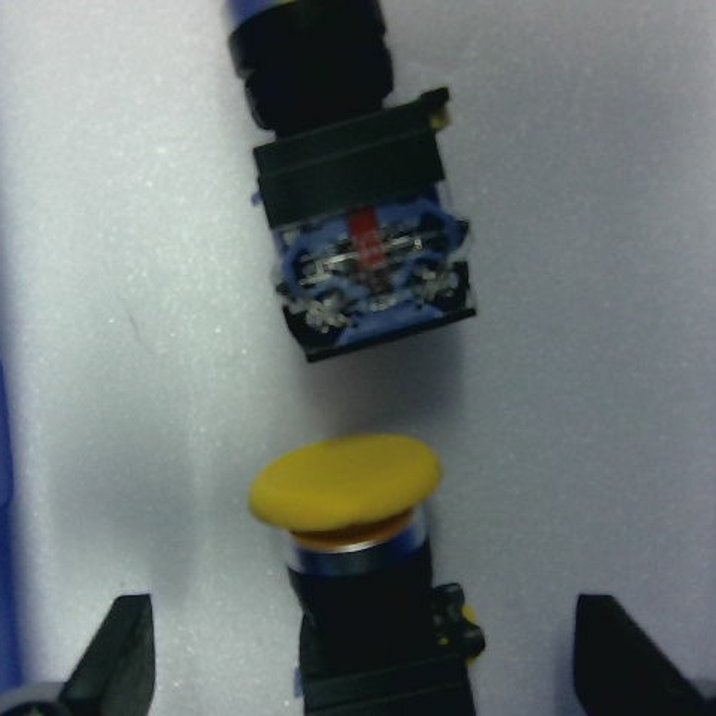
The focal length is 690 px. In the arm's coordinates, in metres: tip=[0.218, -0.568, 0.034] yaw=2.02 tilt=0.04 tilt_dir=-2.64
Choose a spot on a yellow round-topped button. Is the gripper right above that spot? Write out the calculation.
Yellow round-topped button: at (340, 484)
Where the gripper would land: (371, 608)
Error right in the image ≈ -0.006 m
Error up in the image ≈ 0.035 m
Image right, in the arm's axes = (cos(yaw), sin(yaw)) = (cos(2.02), sin(2.02)) = (-0.434, 0.901)
Image up, in the arm's axes = (-sin(yaw), cos(yaw)) = (-0.901, -0.434)
Move = error right × image right + error up × image up = -0.006 × (-0.434, 0.901) + 0.035 × (-0.901, -0.434) = (-0.029, -0.021) m
New position = tip + move = (0.218, -0.568) + (-0.029, -0.021) = (0.189, -0.589) m
Distance to move = √((-0.029)² + (-0.021)²) = 0.036 m
Lined up (within 0.02 m)? 0.036 ≥ 0.02, so no
